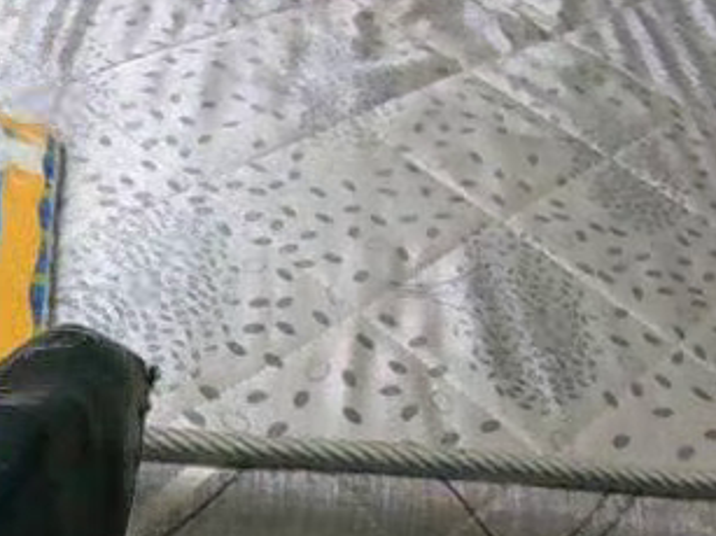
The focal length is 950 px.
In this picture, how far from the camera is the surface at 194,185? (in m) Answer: 0.414 metres.
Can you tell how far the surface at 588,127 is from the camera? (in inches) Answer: 20.3 inches.
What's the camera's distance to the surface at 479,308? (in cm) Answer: 39.0 centimetres.
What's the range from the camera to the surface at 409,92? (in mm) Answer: 506 millimetres.
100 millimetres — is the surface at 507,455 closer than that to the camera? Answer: No.
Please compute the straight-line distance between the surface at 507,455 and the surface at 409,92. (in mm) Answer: 238 millimetres.
